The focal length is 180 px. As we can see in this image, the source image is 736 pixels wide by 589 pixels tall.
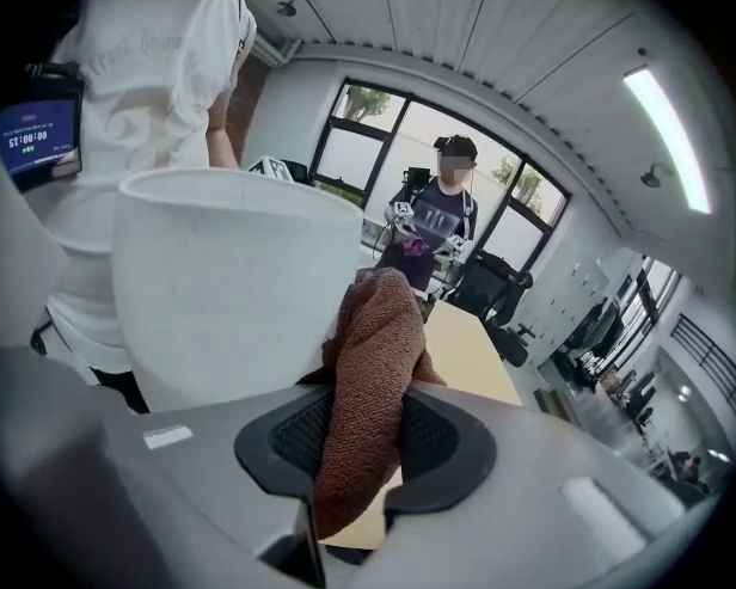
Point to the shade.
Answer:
[221, 289]

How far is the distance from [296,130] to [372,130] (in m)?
1.009

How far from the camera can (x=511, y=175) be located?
1.742m

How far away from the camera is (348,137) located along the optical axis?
78.11 inches

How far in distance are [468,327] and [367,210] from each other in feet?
6.890

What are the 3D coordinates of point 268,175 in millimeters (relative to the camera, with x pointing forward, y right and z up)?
(239, -162, 194)

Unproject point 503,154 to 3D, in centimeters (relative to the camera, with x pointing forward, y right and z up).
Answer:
(166.5, 178.3, 181.6)

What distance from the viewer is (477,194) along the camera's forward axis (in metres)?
1.988

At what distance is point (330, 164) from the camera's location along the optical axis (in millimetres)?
2191

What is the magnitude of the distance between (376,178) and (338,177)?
551mm

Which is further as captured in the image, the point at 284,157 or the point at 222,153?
the point at 284,157

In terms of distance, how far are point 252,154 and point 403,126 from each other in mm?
2192

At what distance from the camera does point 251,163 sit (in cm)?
206.3

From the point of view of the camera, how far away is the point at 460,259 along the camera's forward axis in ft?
7.844

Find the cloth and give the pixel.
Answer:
(381, 337)

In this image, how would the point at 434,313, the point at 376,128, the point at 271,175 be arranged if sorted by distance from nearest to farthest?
1. the point at 271,175
2. the point at 434,313
3. the point at 376,128

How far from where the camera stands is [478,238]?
222.1cm

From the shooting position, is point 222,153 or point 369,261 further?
point 369,261

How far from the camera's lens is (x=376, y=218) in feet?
7.902
